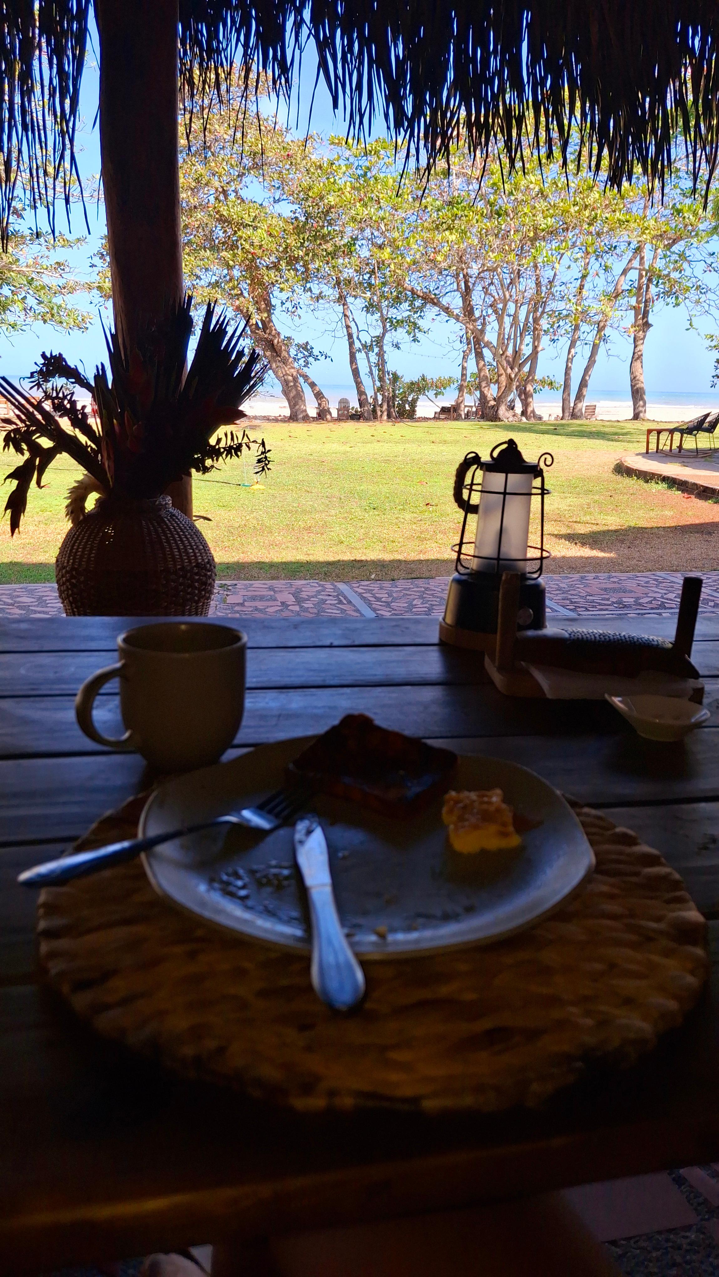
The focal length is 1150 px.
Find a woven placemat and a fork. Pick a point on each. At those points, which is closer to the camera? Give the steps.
Woven placemat: pixel (405, 1008), depth ≈ 59.1 cm
Fork: pixel (136, 845), depth ≈ 68.7 cm
Compare the depths: 59.1 < 68.7
Answer: woven placemat
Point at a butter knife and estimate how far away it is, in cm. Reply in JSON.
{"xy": [326, 923], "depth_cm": 61.8}
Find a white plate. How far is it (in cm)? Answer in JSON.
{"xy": [365, 859], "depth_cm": 73.0}
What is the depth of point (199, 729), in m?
0.885
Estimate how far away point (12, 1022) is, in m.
0.605
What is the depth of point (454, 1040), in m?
0.570
